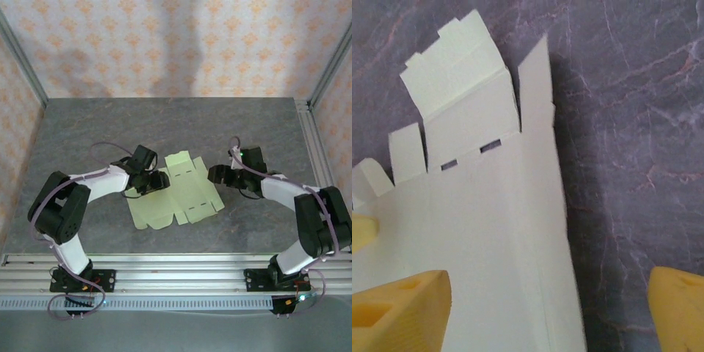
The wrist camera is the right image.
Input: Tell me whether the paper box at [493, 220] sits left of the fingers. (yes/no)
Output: Yes
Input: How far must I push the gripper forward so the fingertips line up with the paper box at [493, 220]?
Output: Approx. 8.2 centimeters
